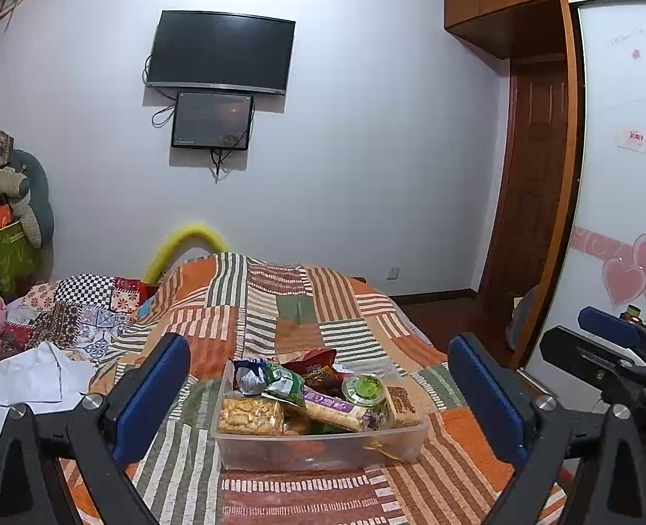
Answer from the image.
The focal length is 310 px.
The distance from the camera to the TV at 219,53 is 1226 mm.
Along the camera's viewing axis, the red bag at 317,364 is 409 mm out.
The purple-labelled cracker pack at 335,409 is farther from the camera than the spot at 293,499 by 68 mm.
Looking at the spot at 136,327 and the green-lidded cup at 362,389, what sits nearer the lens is the green-lidded cup at 362,389.
